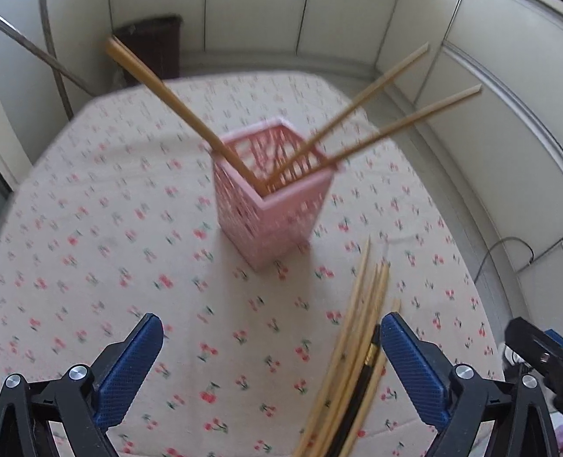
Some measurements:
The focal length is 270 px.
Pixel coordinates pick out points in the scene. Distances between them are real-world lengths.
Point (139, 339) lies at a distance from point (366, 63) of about 142.0 centimeters.
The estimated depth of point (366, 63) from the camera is 110.6 centimeters.
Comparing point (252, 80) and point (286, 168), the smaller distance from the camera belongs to point (286, 168).
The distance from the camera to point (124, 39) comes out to 60.6 centimeters.
